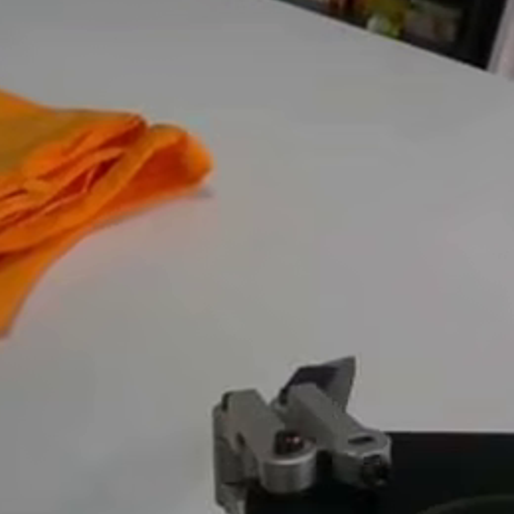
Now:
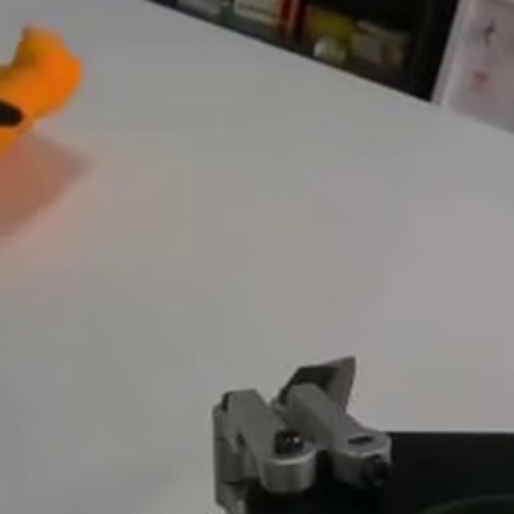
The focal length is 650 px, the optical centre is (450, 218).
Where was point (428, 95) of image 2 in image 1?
[484, 68]
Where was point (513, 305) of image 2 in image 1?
out of view
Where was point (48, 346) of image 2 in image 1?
[171, 329]
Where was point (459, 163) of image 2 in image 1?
out of view
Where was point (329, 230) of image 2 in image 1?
[422, 210]
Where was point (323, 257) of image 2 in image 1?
[420, 238]
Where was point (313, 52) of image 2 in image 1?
[366, 26]
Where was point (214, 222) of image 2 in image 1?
[310, 203]
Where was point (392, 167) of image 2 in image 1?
[475, 144]
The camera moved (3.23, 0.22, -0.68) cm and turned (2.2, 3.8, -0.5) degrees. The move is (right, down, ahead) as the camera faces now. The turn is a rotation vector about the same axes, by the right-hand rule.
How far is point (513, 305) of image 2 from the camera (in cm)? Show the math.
Same point in image 1: out of view, so can't triangulate
Estimated depth ≈ 40.1 cm
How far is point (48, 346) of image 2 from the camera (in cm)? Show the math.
Same point in image 1: (171, 329)
Lens distortion: small
Without the rotation = (171, 329) rotated by (-2.2, -3.8, 0.5) degrees = (115, 356)
Disparity in x = 115 − 48 = 67 px
Pixels from centre = 115 − 450 = -335 px
Depth = (focal length × move right − pixels from centre × move ahead) / disparity = (650 × 3.23 − (-335) × (-0.68)) / 67 = (2099.5 − 227.8) / 67 = 1871.7 / 67 = 27.9 cm
